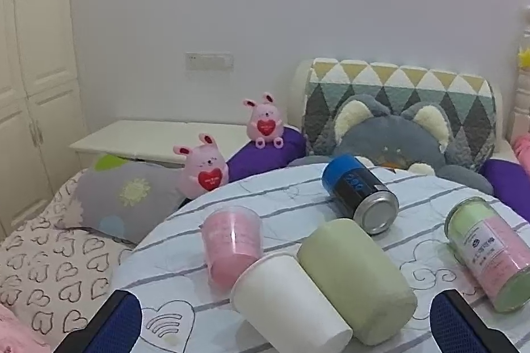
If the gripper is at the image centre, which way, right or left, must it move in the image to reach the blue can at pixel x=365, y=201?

right

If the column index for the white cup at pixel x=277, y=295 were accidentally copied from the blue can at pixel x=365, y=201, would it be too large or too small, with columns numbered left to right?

too large

